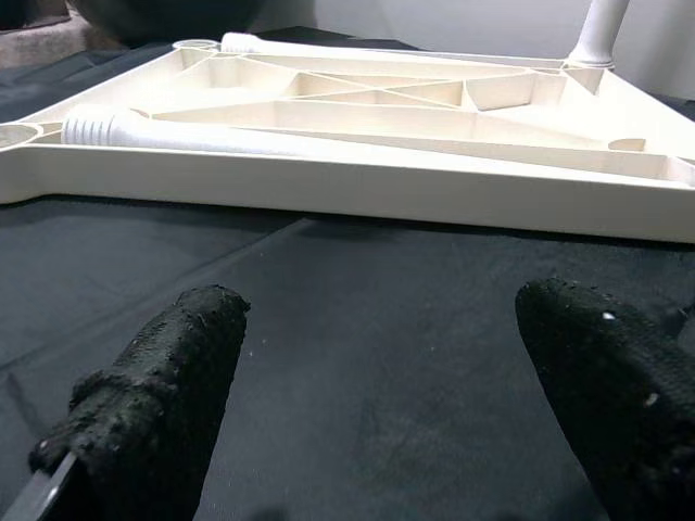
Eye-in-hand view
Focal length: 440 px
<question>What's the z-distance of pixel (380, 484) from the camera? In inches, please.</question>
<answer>5.8</answer>
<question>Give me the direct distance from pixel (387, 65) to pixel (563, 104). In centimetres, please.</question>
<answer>17.8</answer>
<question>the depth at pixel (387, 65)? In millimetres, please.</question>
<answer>441</answer>
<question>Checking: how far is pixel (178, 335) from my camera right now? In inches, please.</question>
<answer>2.8</answer>
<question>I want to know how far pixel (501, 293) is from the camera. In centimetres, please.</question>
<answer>22.5</answer>
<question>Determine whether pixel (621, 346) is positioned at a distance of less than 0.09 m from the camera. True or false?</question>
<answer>true</answer>
